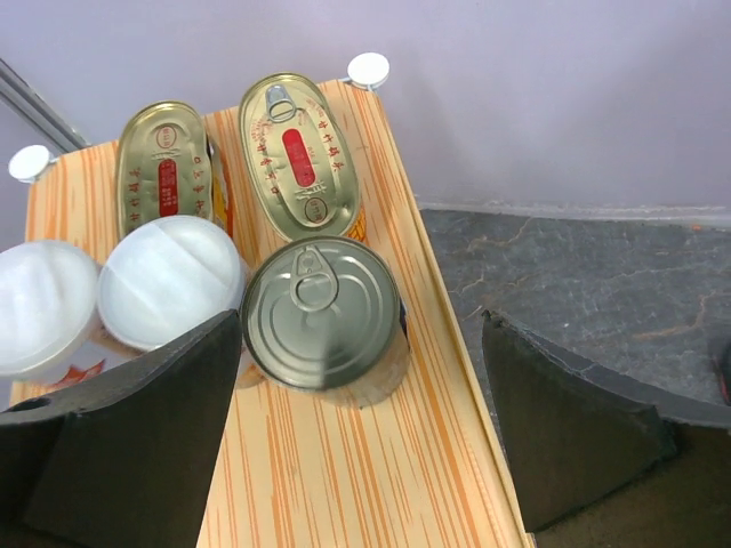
pixel (134, 291) camera depth: 0.20m
pixel (171, 413)/pixel (596, 360) closer to camera: Pixel (171, 413)
pixel (121, 32) observed depth: 0.50m
depth to pixel (118, 373): 0.09m
front-most of pixel (623, 51), pixel (660, 499): Pixel (660, 499)
